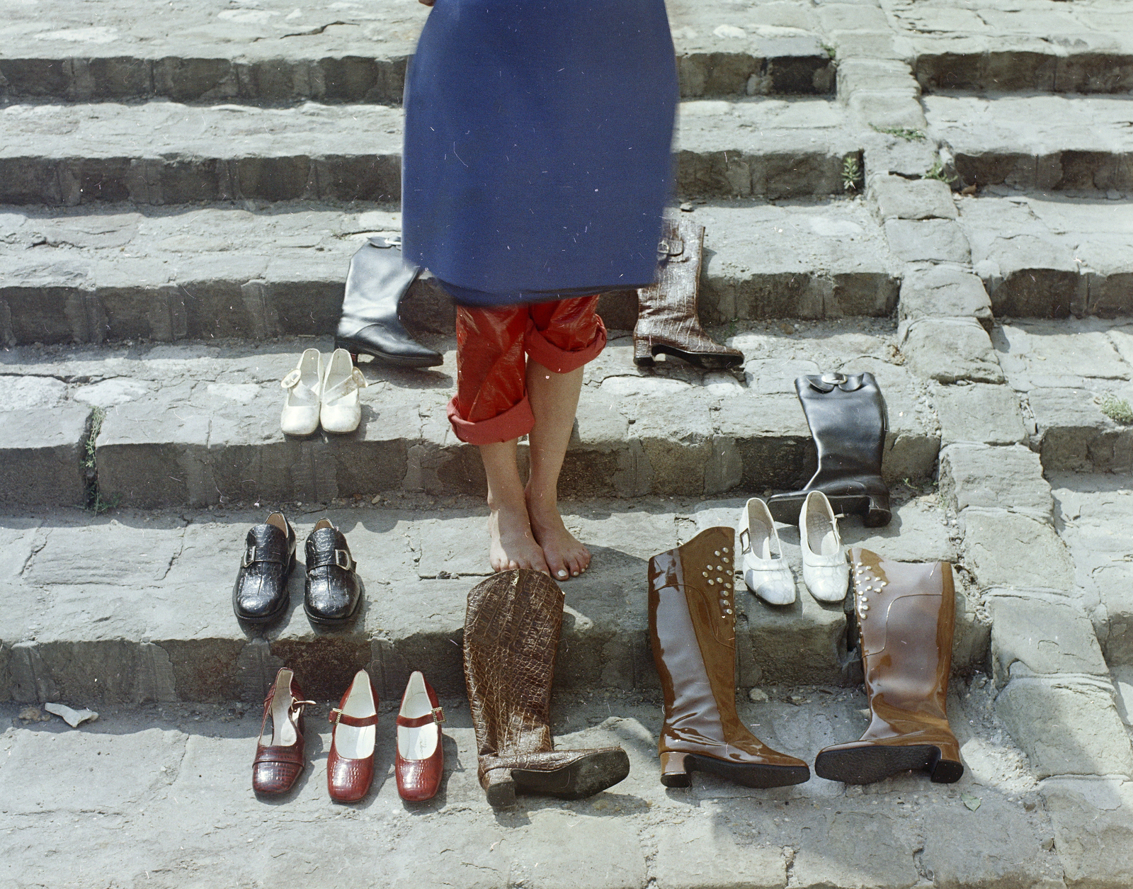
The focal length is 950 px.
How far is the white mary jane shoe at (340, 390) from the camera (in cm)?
302.3
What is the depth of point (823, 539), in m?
2.701
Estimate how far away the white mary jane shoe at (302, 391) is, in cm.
303.1
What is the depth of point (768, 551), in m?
2.691
